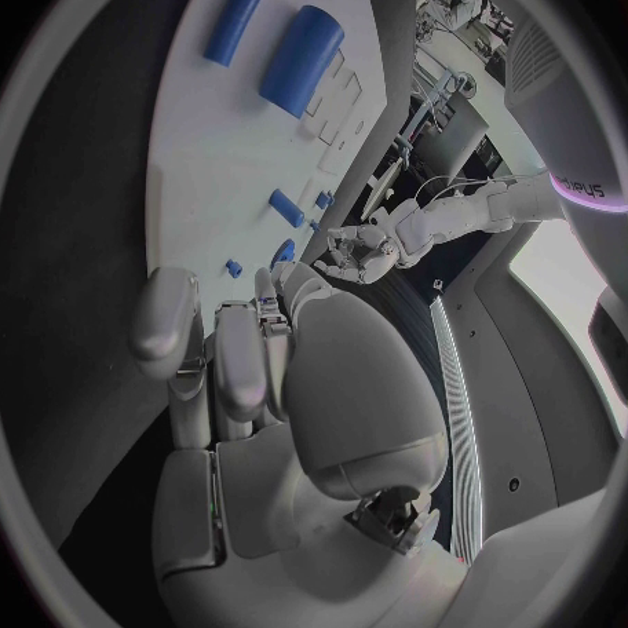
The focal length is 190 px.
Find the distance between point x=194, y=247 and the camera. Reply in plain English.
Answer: Looks like 4.9 in.
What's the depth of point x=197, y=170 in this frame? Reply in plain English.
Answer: Maybe 3.5 in.
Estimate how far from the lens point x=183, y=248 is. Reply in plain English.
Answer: It's about 4.5 in away.
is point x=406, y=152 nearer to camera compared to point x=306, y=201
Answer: no
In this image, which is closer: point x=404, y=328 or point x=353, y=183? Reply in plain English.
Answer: point x=353, y=183
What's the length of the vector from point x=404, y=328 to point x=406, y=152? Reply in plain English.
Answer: Somewhere around 54.8 in.
